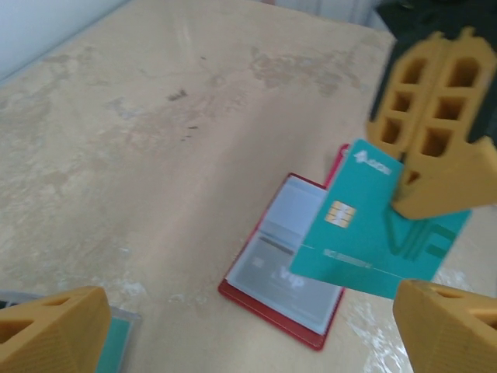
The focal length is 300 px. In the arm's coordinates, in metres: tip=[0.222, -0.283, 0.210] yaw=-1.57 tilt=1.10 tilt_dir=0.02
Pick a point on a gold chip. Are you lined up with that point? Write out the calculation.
Gold chip: at (341, 214)
Where the gripper would land, going straight down: (254, 366)
Error right in the image: about 0.034 m
Error up in the image: about 0.030 m
Image right, in the arm's axes = (cos(yaw), sin(yaw)) = (cos(-1.57), sin(-1.57)) = (0.001, -1.000)
Image up, in the arm's axes = (-sin(yaw), cos(yaw)) = (1.000, 0.001)
Move = error right * image right + error up * image up = 0.034 * (0.001, -1.000) + 0.030 * (1.000, 0.001) = (0.030, -0.034) m
Goal = tip + move = (0.222, -0.283) + (0.030, -0.034) = (0.252, -0.317) m
Distance to move = sqrt(0.030^2 + (-0.034)^2) = 0.045 m
Lined up (within 0.02 m)? 0.045 >= 0.02, so no
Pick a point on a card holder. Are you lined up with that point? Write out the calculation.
Card holder: at (268, 259)
Where the gripper would land, going straight down: (254, 366)
Error right in the image: about 0.014 m
Error up in the image: about 0.090 m
Image right, in the arm's axes = (cos(yaw), sin(yaw)) = (cos(-1.57), sin(-1.57)) = (0.001, -1.000)
Image up, in the arm's axes = (-sin(yaw), cos(yaw)) = (1.000, 0.001)
Move = error right * image right + error up * image up = 0.014 * (0.001, -1.000) + 0.090 * (1.000, 0.001) = (0.090, -0.014) m
Goal = tip + move = (0.222, -0.283) + (0.090, -0.014) = (0.312, -0.297) m
Distance to move = sqrt(0.090^2 + (-0.014)^2) = 0.091 m
Lined up (within 0.02 m)? 0.091 >= 0.02, so no
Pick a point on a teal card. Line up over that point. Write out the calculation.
Teal card: at (364, 237)
Where the gripper would land, going straight down: (254, 366)
Error right in the image: about 0.045 m
Error up in the image: about 0.026 m
Image right, in the arm's axes = (cos(yaw), sin(yaw)) = (cos(-1.57), sin(-1.57)) = (0.001, -1.000)
Image up, in the arm's axes = (-sin(yaw), cos(yaw)) = (1.000, 0.001)
Move = error right * image right + error up * image up = 0.045 * (0.001, -1.000) + 0.026 * (1.000, 0.001) = (0.026, -0.045) m
Goal = tip + move = (0.222, -0.283) + (0.026, -0.045) = (0.248, -0.328) m
Distance to move = sqrt(0.026^2 + (-0.045)^2) = 0.052 m
Lined up to begin with (within 0.02 m)? 0.052 >= 0.02, so no
